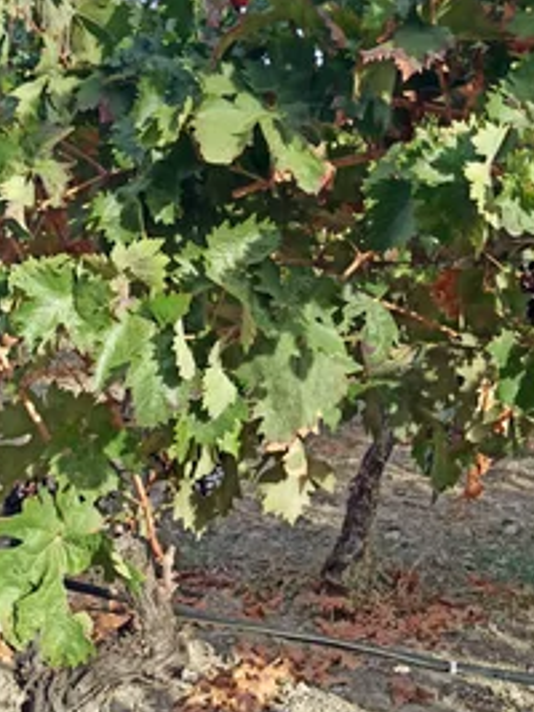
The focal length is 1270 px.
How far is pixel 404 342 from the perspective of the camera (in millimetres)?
3834

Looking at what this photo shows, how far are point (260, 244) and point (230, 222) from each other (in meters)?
0.24

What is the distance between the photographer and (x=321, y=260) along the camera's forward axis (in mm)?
2729

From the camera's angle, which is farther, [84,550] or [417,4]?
[84,550]

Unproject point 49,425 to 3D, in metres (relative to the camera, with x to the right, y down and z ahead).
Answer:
(-0.48, 0.15, 2.85)

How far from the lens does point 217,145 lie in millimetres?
2128

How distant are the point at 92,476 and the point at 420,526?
6434 millimetres

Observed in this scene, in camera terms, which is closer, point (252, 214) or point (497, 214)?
point (497, 214)

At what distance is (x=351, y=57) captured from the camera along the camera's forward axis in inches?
87.1

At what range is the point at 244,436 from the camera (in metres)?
3.02

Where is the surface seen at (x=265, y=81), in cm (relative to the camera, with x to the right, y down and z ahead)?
(0, -49, 222)

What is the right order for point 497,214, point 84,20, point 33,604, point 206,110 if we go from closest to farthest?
1. point 497,214
2. point 206,110
3. point 33,604
4. point 84,20

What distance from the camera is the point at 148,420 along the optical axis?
225 centimetres

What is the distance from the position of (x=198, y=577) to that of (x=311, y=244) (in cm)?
532

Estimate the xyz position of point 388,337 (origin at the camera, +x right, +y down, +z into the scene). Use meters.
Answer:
(0.26, -0.04, 2.76)

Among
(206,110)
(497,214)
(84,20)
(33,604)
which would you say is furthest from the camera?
(84,20)

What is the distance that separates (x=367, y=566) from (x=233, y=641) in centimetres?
117

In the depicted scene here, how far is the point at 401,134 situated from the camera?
2371mm

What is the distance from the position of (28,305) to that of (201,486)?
5.18 ft

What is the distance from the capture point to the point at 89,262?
2298 mm

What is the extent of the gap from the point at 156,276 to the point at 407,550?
6.38 metres

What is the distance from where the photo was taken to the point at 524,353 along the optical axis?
3324 mm

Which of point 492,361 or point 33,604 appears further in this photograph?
point 492,361
